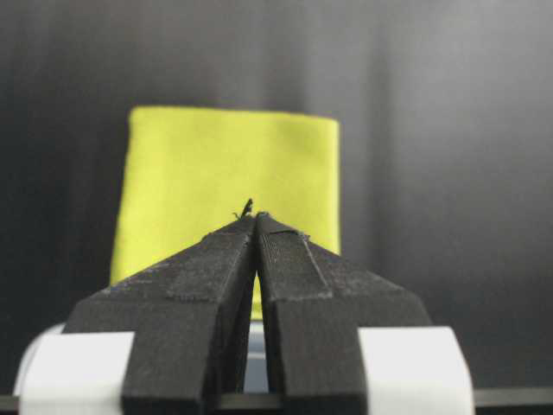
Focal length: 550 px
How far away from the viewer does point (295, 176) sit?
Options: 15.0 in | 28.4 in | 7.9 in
15.0 in
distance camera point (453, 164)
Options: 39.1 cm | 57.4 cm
39.1 cm
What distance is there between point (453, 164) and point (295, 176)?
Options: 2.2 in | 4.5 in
4.5 in
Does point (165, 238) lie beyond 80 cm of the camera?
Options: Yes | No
No
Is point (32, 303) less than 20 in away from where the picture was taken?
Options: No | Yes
Yes
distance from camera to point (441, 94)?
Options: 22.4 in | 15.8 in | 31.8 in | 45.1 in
15.8 in
